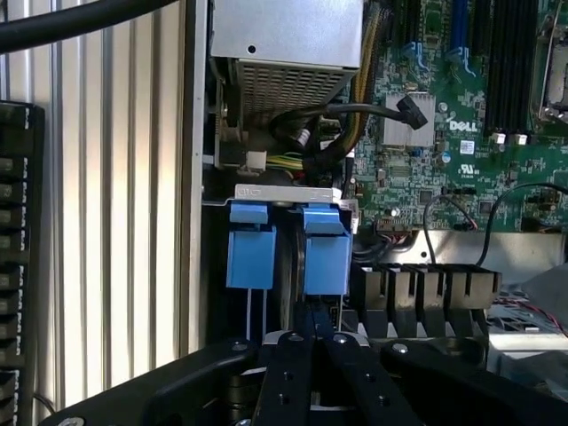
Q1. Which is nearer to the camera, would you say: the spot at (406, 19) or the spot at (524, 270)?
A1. The spot at (406, 19)

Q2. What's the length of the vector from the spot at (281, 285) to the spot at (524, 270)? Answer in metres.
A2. Around 0.286m

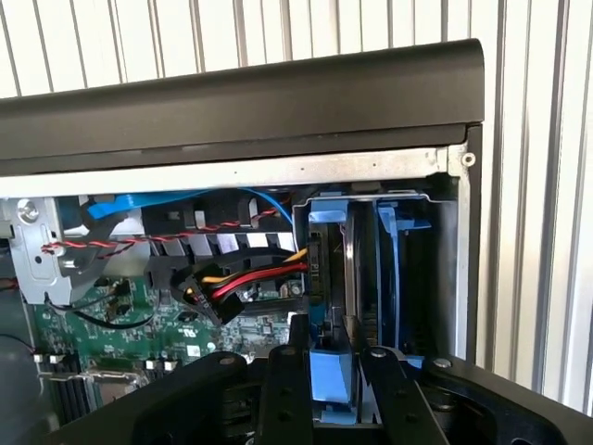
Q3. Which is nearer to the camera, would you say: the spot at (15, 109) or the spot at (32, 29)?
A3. The spot at (15, 109)

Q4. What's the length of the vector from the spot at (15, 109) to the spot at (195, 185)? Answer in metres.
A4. Around 0.100m

